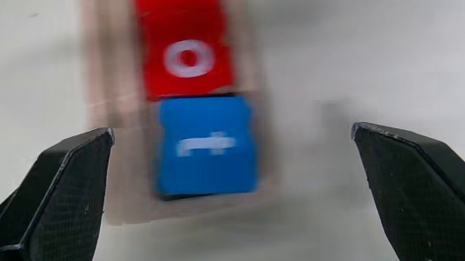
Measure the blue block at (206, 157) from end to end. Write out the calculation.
Physical span ~ 3.4 cm
Edges: (204, 97), (208, 194)
Span in pixels = sqrt((208 - 204)**2 + (194 - 97)**2) = 97 px
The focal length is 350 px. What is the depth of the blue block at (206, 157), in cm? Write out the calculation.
Depth = focal length * physical span / span in pixels = 350 * 3.4 / 97 = 12.3 cm
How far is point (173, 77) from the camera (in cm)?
13.3
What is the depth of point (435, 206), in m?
0.07
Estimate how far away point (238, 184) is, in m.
0.12
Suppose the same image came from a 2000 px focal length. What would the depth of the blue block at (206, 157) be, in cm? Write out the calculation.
Depth = focal length * physical span / span in pixels = 2000 * 3.4 / 97 = 70.1 cm
